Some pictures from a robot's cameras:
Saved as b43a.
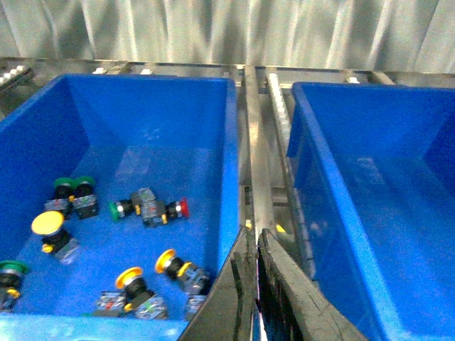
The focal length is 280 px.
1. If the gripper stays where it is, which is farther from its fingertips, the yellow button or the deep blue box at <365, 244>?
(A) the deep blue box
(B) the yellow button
B
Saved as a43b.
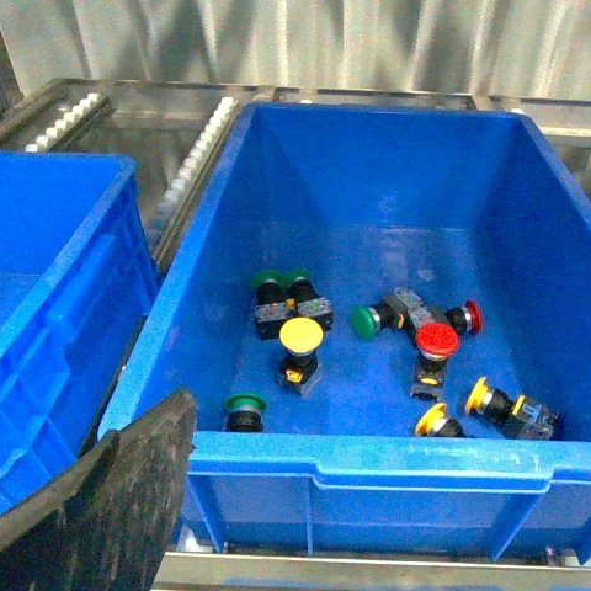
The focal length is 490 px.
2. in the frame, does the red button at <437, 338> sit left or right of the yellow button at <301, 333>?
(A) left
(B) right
B
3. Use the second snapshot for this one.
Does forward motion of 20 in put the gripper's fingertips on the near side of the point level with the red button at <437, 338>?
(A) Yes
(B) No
B
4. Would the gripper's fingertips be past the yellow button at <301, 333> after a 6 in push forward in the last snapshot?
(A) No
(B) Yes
A
